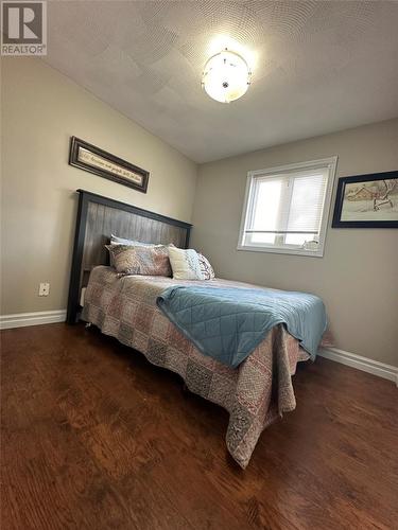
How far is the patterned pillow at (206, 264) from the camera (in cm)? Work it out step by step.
Edges: (200, 253), (211, 279)
True size ≈ 33.1 cm
Size in pixels = √((211 - 200)² + (279 - 253)²) = 28 px
Focal length ≈ 230 px
Distance = focal length × true size / size in pixels = 230 × 33.1 / 28 = 271.9 cm
